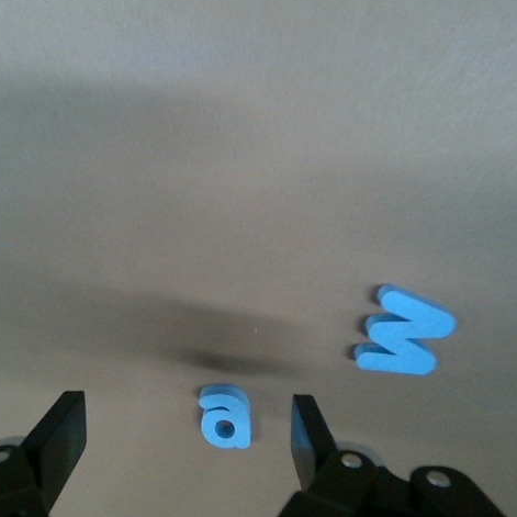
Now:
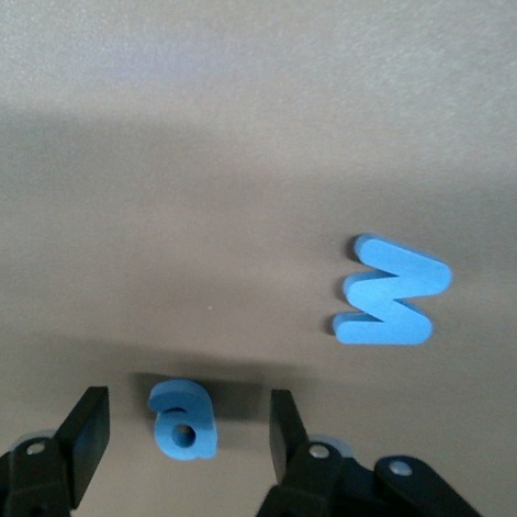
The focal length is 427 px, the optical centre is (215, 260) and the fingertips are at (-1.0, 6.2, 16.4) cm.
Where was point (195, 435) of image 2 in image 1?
[234, 429]
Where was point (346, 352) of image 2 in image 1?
[363, 376]
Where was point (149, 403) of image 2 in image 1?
[200, 401]
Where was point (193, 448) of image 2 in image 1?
[232, 439]
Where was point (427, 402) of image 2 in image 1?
[428, 420]
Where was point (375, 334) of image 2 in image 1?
[389, 364]
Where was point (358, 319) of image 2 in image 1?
[375, 351]
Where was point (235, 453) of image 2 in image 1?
[265, 446]
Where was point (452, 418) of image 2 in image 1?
[448, 435]
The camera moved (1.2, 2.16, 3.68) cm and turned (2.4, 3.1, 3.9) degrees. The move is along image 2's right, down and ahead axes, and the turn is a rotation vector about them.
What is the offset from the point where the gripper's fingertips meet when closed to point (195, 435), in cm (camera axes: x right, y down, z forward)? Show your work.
Same point in image 1: (234, 429)
Lens distortion: small
Without the rotation = (234, 429) rotated by (-2.4, -3.1, -3.9) degrees = (223, 449)
Disparity in x = 223 - 195 = 28 px
Pixels from centre = 223 - 215 = 8 px
Depth = (focal length × move right - pixels from centre × move ahead) / disparity = (427 × 1.2 - 8 × 3.68) / 28 = (512.4 - 29.44) / 28 = 482.96 / 28 = 17.2 cm
Right of the camera = (x - centre x) × depth / focal length = (195 - 215) × 17.2 / 427 = -0.8 cm
Down from the camera = (y - centre y) × depth / focal length = (435 - 260) × 17.2 / 427 = 7.0 cm
From the fingertips = (right, down, depth) - fingertips = (-0.8, 7.0, 17.2) - (-1.0, 6.2, 16.4) = (0.2, 0.8, 0.8) cm
If I closed now, would that point be between the fingertips? maybe
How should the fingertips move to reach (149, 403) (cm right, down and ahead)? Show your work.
Same point in image 1: (200, 401)
Lens distortion: small
Without the rotation = (200, 401) rotated by (-2.4, -3.1, -3.9) degrees = (187, 423)
Disparity in x = 187 - 149 = 38 px
Pixels from centre = 187 - 215 = -28 px
Depth = (focal length × move right - pixels from centre × move ahead) / disparity = (427 × 1.2 - (-28) × 3.68) / 38 = (512.4 - (-103.04)) / 38 = 615.44 / 38 = 16.2 cm
Right of the camera = (x - centre x) × depth / focal length = (149 - 215) × 16.2 / 427 = -2.5 cm
Down from the camera = (y - centre y) × depth / focal length = (403 - 260) × 16.2 / 427 = 5.4 cm
From the fingertips = (right, down, depth) - fingertips = (-2.5, 5.4, 16.2) - (-1.0, 6.2, 16.4) = (-1.5, -0.8, -0.2) cm
If I closed now, would that point be between the fingertips? yes
